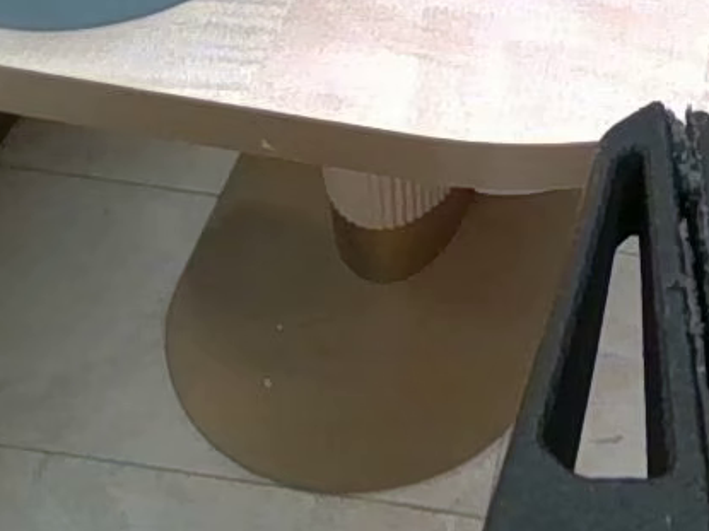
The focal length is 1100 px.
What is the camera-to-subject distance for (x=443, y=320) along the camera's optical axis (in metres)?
1.155

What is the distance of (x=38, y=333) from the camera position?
3.904 ft

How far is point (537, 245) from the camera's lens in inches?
47.24

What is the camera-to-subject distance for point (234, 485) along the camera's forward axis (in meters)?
1.072

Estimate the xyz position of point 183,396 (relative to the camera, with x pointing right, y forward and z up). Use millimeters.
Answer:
(-159, 1131, -126)

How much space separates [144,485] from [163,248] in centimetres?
27.5

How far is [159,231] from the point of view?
125.6 centimetres

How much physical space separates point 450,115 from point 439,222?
858mm

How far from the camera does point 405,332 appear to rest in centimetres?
115.1

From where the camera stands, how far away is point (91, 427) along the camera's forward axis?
112.0 cm

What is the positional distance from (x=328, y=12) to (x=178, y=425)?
814 mm

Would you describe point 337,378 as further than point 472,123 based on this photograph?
Yes

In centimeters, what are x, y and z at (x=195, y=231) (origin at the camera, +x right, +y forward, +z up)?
(-16.6, 125.2, 3.9)

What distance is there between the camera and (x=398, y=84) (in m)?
0.326

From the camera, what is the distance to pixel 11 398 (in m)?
1.146

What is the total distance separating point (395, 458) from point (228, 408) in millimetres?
172

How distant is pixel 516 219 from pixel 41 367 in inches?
19.97

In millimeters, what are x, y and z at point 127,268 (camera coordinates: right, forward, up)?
(-231, 1228, -1)

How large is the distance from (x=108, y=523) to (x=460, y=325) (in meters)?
0.375
